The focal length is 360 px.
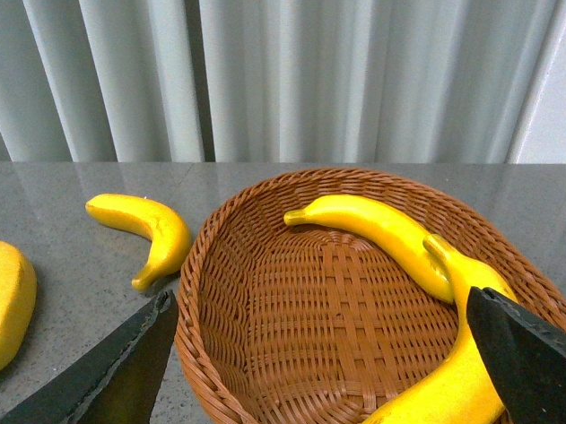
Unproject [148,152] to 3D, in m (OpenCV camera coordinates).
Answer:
(-0.246, -0.108, 0.654)

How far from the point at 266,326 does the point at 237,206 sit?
12.3 cm

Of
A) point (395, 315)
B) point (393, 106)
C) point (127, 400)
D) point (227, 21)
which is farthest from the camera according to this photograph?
point (393, 106)

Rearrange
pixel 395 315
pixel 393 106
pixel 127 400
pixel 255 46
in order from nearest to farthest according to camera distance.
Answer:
pixel 127 400 < pixel 395 315 < pixel 255 46 < pixel 393 106

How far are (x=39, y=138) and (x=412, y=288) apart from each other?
65.9cm

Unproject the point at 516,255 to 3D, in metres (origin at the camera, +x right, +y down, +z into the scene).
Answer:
(0.182, 0.034, 0.276)

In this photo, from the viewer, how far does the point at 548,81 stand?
56.2 cm

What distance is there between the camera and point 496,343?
0.088m

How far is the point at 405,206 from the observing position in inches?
15.29

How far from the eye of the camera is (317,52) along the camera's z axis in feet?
1.874

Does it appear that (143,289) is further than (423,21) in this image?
No

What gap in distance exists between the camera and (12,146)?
622 millimetres

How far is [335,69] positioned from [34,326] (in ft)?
1.738

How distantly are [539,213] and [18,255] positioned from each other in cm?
59.8

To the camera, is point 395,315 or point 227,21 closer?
point 395,315

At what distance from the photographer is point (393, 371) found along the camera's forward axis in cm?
24.8

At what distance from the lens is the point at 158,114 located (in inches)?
25.19

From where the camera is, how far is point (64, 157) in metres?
0.651

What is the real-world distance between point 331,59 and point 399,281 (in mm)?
401

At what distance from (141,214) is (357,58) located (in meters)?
0.400

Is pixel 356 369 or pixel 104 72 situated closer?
pixel 356 369

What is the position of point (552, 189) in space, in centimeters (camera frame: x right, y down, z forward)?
(40.6, -3.4, 53.3)

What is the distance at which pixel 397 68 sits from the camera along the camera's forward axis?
0.583m
